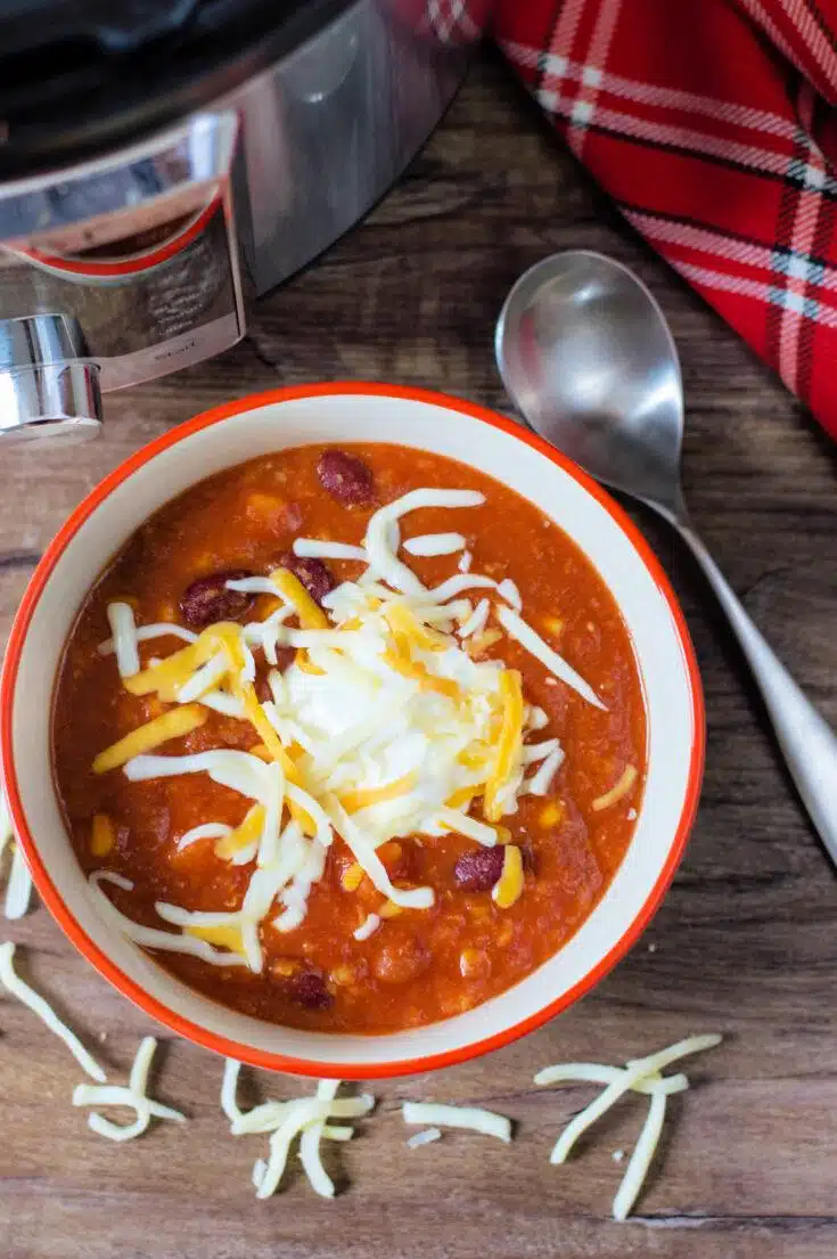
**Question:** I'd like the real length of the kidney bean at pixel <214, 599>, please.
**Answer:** About 1.7 cm

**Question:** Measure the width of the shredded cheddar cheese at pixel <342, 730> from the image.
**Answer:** About 8.7 cm

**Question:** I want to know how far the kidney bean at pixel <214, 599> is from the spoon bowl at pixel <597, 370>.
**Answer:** About 10.6 cm

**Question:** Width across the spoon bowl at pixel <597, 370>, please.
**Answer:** About 3.8 cm

